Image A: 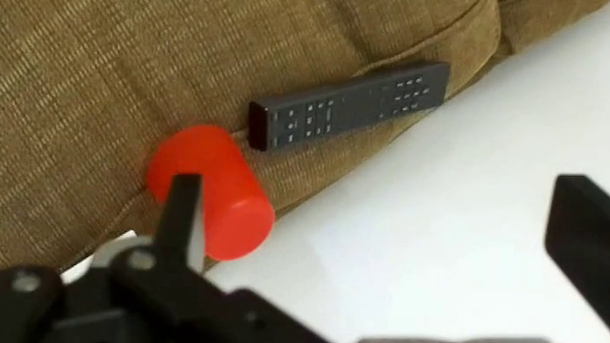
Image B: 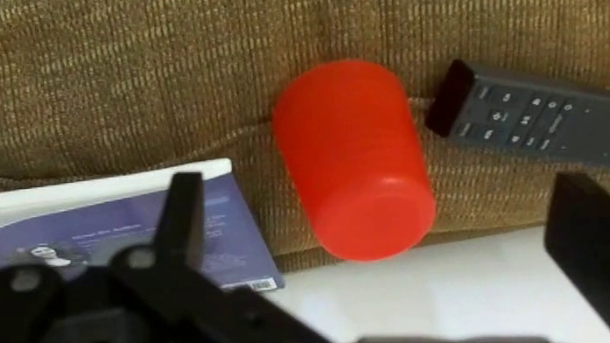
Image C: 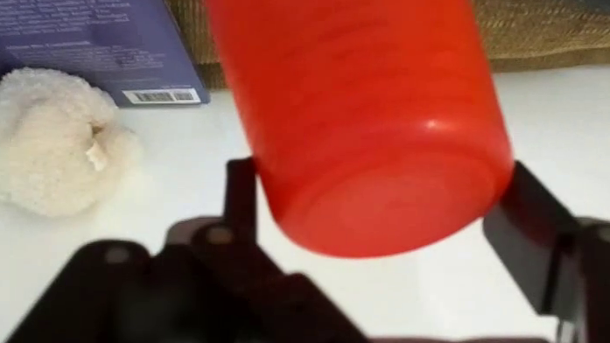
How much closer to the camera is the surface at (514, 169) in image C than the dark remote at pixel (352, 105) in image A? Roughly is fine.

36 cm

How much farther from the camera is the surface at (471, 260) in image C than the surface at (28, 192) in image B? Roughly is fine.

16 cm

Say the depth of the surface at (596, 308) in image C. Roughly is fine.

10 cm

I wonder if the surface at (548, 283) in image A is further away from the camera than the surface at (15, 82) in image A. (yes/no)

Yes

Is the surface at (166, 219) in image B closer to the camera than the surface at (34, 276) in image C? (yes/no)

Yes

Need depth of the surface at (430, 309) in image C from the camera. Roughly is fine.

46 cm

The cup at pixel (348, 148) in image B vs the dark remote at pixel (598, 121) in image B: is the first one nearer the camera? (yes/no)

Yes

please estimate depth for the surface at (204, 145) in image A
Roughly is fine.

47 cm

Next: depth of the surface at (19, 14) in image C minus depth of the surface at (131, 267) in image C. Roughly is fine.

20 cm

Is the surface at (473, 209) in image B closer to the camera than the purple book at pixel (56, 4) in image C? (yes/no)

No

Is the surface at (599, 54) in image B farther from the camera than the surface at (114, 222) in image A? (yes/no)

No

